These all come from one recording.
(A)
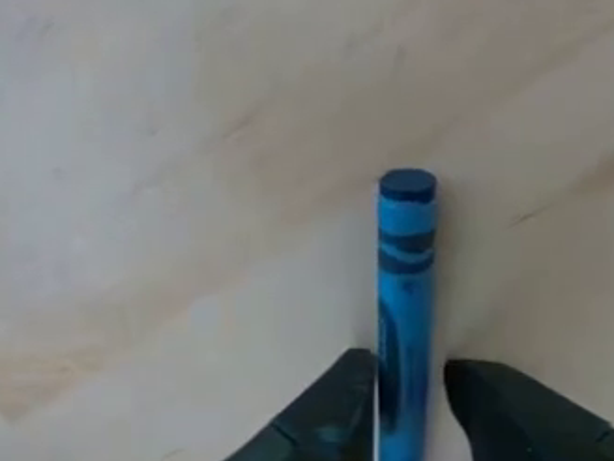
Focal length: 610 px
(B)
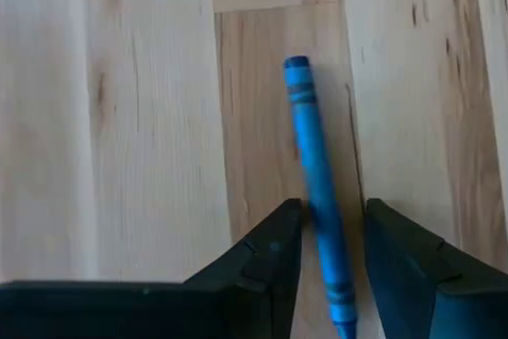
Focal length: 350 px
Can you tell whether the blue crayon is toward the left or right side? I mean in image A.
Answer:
right
